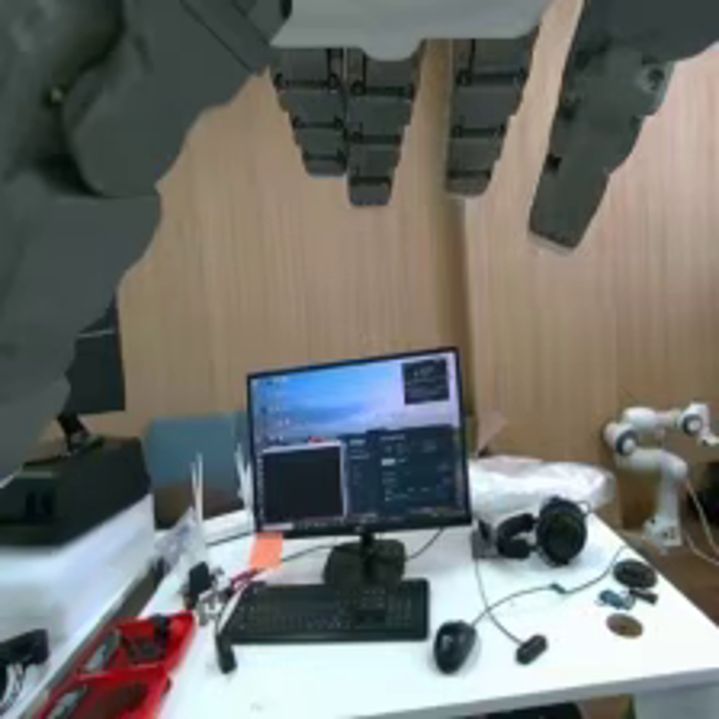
**Question:** the depth at the point at 174,579? [inches]
**Answer:** The z-distance from the camera to the point at 174,579 is 45.7 in.

**Question:** what depth is the point at 470,370 at
[inches]
**Answer:** The point at 470,370 appears at a camera distance of 102.0 in.

**Question:** What's the range from the camera to the point at 598,547? [inches]
**Answer:** The picture puts the point at 598,547 at a depth of 40.9 in.

**Question:** What distance is there between the point at 470,370 and the point at 598,547? [inches]
**Answer:** The vector from the point at 470,370 to the point at 598,547 has a length of 62.1 in.

**Question:** Estimate how far from the lens the point at 553,495 is. [inches]
**Answer:** The point at 553,495 has a depth from the camera of 43.9 in.

**Question:** How much extra distance from the camera does the point at 569,290 have compared with the point at 312,617? [inches]
**Answer:** Measured from the camera, the point at 569,290 sits behind the point at 312,617 by 61.7 in.

**Question:** Camera-to-point at 97,447 range? [inches]
**Answer:** The estimated depth of the point at 97,447 from the camera is 47.6 in.

**Question:** In the actual world, the point at 312,617 is how far from the point at 174,579? [inches]
**Answer:** The Euclidean distance from the point at 312,617 to the point at 174,579 measures 18.1 in.

